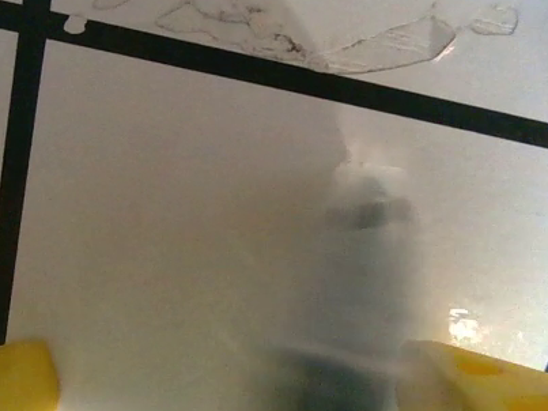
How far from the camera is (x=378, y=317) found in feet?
0.317

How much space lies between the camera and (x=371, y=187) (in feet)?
0.290

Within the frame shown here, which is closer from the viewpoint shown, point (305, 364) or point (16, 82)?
point (16, 82)

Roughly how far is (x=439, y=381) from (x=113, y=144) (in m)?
0.060

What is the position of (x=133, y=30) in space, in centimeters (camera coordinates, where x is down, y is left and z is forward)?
(-2.5, 2.0, 7.5)

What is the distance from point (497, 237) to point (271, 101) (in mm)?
45

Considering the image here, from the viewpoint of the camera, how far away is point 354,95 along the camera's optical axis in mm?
83

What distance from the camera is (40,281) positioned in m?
0.085

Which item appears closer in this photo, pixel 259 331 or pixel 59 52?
pixel 59 52

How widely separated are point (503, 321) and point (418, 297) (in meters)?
0.017

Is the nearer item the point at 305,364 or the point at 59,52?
the point at 59,52

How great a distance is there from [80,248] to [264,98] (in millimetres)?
38

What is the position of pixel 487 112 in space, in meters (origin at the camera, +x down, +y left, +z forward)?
(-0.015, -0.033, 0.087)

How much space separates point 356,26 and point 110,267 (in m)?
0.054

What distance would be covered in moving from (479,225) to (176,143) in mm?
52

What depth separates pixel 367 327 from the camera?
9.7 cm

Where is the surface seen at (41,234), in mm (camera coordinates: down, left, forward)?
(5, 37, 82)

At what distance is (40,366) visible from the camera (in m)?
0.088

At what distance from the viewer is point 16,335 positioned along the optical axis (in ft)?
0.288

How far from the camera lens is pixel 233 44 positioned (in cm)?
7.7

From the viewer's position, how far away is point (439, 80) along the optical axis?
8.4 cm
